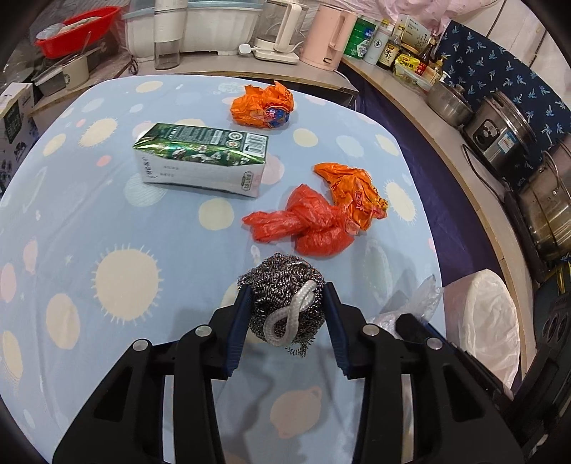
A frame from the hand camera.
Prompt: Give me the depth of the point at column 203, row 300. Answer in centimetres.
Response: 15.5 cm

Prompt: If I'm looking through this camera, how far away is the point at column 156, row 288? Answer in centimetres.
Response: 14.7 cm

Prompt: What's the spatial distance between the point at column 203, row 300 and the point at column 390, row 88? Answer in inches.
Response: 28.6 in

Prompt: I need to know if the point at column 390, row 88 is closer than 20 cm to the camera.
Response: no

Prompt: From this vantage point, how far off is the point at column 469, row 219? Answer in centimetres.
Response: 39.2 cm

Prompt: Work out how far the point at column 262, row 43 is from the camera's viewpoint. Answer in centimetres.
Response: 49.1 cm

